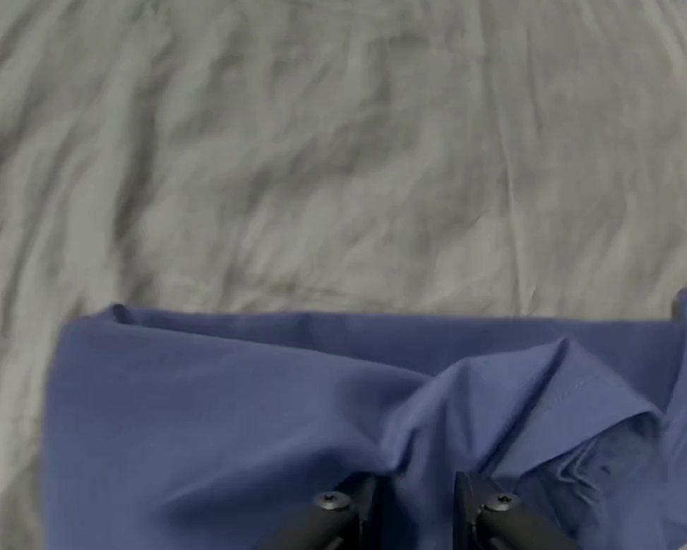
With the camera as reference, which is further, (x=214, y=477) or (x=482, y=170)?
(x=482, y=170)

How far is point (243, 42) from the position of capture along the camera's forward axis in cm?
18.1

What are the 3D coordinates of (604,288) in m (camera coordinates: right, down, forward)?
(0.142, 0.006, 0.189)

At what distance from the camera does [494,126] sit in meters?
0.204

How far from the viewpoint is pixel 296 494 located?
10.9 cm

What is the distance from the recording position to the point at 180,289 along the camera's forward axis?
0.456 ft

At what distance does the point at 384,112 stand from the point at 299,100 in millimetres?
42

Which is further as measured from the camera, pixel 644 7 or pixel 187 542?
pixel 644 7

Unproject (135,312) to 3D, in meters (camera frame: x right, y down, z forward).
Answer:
(-0.073, 0.012, 0.130)

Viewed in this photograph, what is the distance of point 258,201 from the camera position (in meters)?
0.156

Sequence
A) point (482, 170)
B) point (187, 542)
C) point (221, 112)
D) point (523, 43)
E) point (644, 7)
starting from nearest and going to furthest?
1. point (187, 542)
2. point (221, 112)
3. point (482, 170)
4. point (523, 43)
5. point (644, 7)

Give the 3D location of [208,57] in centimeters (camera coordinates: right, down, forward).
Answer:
(-6.9, -10.4, 17.3)

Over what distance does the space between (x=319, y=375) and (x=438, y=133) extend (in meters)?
0.135

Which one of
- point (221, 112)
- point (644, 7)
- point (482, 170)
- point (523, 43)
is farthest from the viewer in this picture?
point (644, 7)

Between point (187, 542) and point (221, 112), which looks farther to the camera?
point (221, 112)

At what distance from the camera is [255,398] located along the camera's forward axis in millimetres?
119

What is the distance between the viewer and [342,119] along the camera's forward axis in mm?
179

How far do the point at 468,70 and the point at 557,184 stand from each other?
3.45 inches

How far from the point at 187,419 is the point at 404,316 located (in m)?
0.085

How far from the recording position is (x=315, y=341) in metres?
0.139

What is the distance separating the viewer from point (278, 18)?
0.193 metres

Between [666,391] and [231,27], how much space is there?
304 millimetres

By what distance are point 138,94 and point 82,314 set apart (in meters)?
0.098
